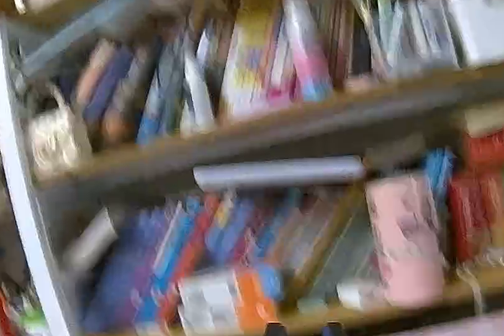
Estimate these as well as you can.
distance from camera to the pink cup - 22 inches.
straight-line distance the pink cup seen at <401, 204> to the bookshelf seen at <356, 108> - 6 inches.
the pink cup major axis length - 7 inches.
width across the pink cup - 3 inches.
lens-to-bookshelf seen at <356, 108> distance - 24 inches.
